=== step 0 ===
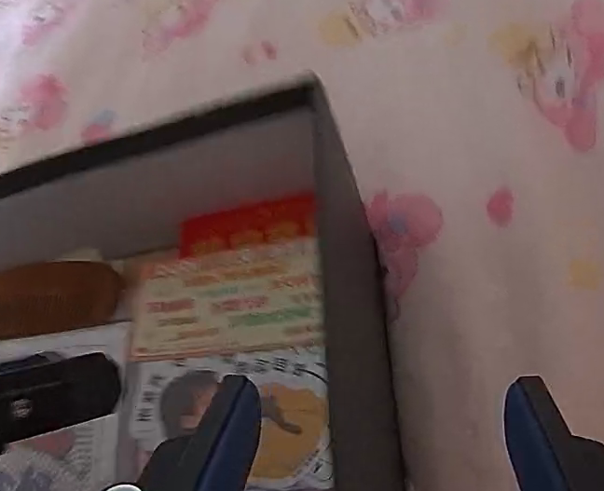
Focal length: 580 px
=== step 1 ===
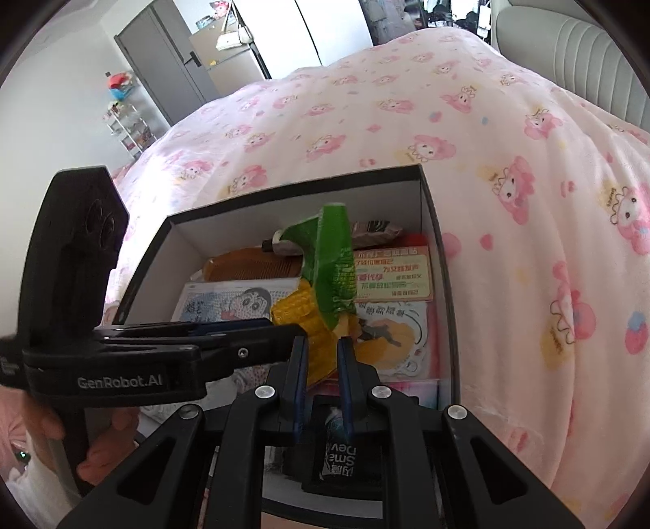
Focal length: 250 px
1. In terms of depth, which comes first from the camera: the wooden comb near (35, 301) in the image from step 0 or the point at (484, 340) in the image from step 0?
point at (484, 340) in the image from step 0
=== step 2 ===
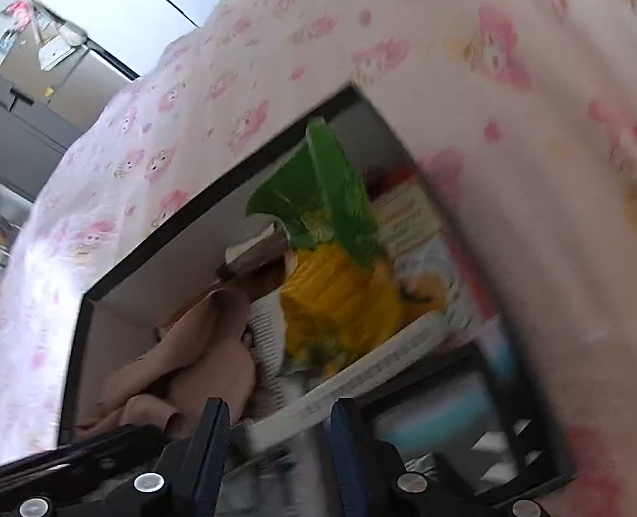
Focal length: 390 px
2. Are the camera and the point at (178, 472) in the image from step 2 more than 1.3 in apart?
yes
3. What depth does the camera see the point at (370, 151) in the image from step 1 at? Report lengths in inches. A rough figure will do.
14
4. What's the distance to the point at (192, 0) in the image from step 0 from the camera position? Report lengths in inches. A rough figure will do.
18
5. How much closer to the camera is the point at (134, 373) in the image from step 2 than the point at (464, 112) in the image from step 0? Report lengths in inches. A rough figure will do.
2
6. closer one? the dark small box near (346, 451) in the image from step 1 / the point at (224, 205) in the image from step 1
dark small box near (346, 451) in the image from step 1
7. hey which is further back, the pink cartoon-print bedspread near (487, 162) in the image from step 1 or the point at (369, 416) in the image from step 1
pink cartoon-print bedspread near (487, 162) in the image from step 1
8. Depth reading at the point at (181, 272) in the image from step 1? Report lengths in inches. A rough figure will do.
11
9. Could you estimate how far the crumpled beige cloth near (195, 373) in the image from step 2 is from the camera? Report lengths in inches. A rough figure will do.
10
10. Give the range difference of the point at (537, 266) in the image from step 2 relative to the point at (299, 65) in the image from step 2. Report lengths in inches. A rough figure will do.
-11
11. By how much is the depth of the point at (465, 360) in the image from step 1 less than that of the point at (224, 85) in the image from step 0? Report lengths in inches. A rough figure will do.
8
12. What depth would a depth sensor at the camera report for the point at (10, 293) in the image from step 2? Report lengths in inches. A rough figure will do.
34
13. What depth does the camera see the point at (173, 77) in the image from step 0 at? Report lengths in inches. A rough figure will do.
16
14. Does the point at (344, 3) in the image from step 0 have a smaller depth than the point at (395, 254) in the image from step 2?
no
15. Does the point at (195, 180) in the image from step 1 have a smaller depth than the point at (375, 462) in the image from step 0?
no
